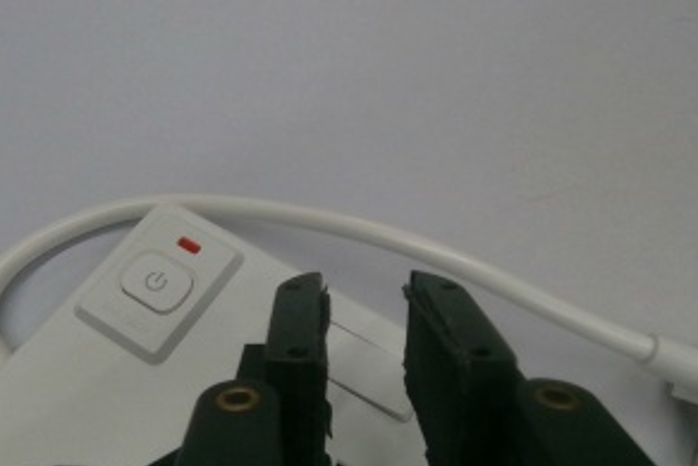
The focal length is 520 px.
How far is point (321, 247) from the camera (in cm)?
17.8
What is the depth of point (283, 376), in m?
0.076
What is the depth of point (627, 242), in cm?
18.4
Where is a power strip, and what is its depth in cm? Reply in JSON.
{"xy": [84, 402], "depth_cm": 12.3}
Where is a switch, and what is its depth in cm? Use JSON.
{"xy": [156, 280], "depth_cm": 13.7}
